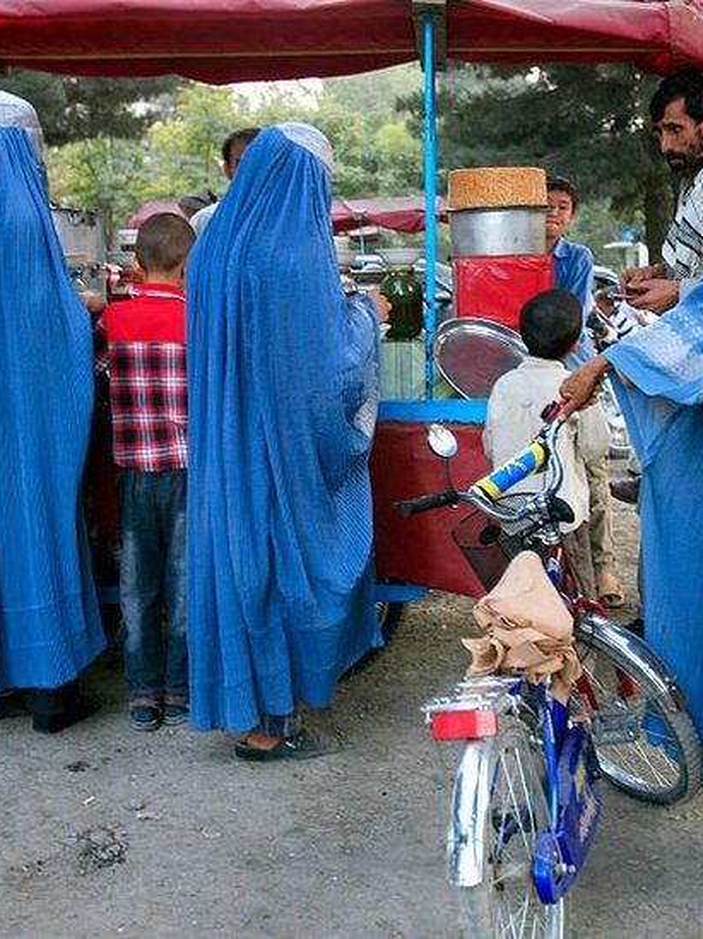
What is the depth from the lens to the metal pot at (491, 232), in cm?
405.9
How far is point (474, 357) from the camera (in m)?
4.074
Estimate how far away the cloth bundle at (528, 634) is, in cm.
233.4
